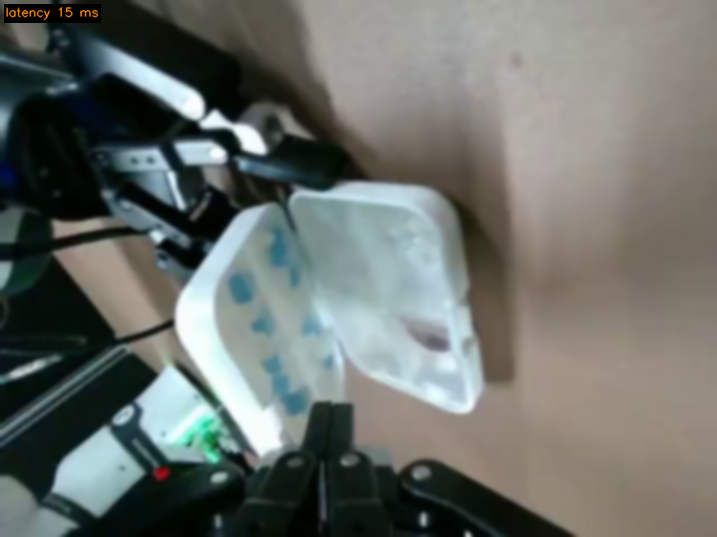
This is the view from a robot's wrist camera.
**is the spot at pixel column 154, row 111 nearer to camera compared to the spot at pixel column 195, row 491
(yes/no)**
No.

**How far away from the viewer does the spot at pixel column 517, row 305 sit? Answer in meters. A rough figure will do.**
0.16 m.

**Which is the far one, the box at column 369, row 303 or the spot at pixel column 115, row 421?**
The spot at pixel column 115, row 421.

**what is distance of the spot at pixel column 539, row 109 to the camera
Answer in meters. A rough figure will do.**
0.11 m.

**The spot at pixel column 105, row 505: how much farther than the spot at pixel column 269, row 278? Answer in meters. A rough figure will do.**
0.50 m.

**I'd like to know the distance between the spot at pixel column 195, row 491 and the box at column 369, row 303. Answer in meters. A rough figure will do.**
0.11 m.

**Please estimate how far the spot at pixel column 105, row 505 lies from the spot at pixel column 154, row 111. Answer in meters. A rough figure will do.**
0.73 m.

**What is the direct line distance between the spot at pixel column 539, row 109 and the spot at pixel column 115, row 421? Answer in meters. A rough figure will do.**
0.82 m.

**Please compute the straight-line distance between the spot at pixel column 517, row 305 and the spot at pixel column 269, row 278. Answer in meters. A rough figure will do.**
0.10 m.

